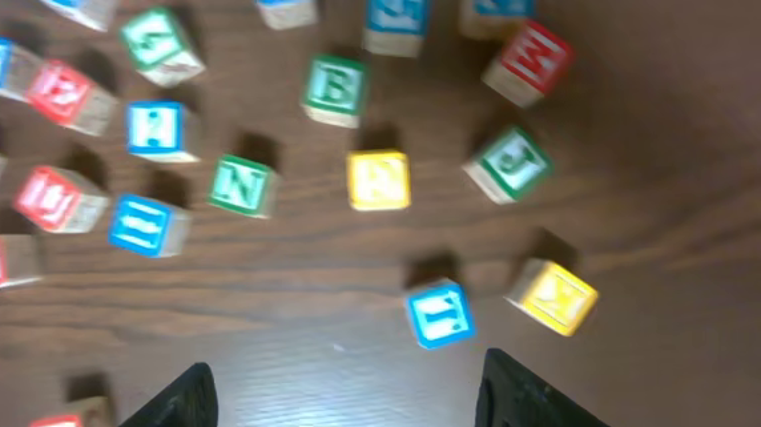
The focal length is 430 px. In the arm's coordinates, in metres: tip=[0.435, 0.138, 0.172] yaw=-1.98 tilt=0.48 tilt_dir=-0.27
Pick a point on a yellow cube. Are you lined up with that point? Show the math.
Yellow cube: at (378, 172)
Going straight down, the gripper lands at: (358, 305)
Gap right in the image ≈ 0.011 m
Gap up in the image ≈ 0.078 m
Image right, in the arm's axes = (cos(yaw), sin(yaw)) = (cos(-1.98), sin(-1.98)) = (-0.398, -0.917)
Image up, in the arm's axes = (-sin(yaw), cos(yaw)) = (0.917, -0.398)
Move = gap right × image right + gap up × image up = 0.011 × (-0.398, -0.917) + 0.078 × (0.917, -0.398) = (0.067, -0.041) m
Target = tip + move = (0.435, 0.138) + (0.067, -0.041) = (0.502, 0.097) m
Length of the move = √(0.067² + (-0.041)²) = 0.079 m
Lined up (within 0.02 m)? 0.079 ≥ 0.02, so no
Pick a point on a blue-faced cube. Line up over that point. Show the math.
Blue-faced cube: at (438, 306)
Going straight down, the gripper lands at: (358, 305)
Gap right in the image ≈ 0.045 m
Gap up in the image ≈ 0.003 m
Image right, in the arm's axes = (cos(yaw), sin(yaw)) = (cos(-1.98), sin(-1.98)) = (-0.398, -0.917)
Image up, in the arm's axes = (-sin(yaw), cos(yaw)) = (0.917, -0.398)
Move = gap right × image right + gap up × image up = 0.045 × (-0.398, -0.917) + 0.003 × (0.917, -0.398) = (-0.015, -0.042) m
Target = tip + move = (0.435, 0.138) + (-0.015, -0.042) = (0.420, 0.096) m
Length of the move = √((-0.015)² + (-0.042)²) = 0.045 m
Lined up before the move (within 0.02 m)? 0.045 ≥ 0.02, so no
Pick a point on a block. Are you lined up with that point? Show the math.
Block: at (530, 65)
Going straight down, the gripper lands at: (358, 305)
Gap right in the image ≈ 0.093 m
Gap up in the image ≈ 0.135 m
Image right, in the arm's axes = (cos(yaw), sin(yaw)) = (cos(-1.98), sin(-1.98)) = (-0.398, -0.917)
Image up, in the arm's axes = (-sin(yaw), cos(yaw)) = (0.917, -0.398)
Move = gap right × image right + gap up × image up = 0.093 × (-0.398, -0.917) + 0.135 × (0.917, -0.398) = (0.087, -0.139) m
Target = tip + move = (0.435, 0.138) + (0.087, -0.139) = (0.522, -0.001) m
Length of the move = √(0.087² + (-0.139)²) = 0.164 m
Lined up (within 0.02 m)? 0.164 ≥ 0.02, so no
